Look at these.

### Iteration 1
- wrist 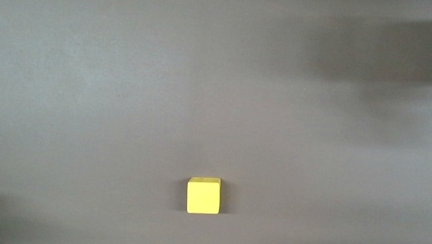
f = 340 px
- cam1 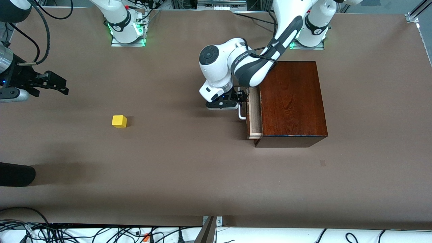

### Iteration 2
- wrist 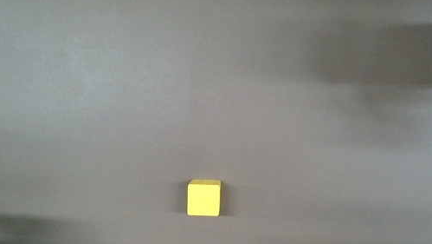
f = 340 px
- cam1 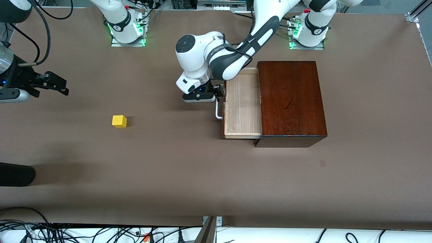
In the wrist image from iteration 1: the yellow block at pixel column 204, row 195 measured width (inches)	2
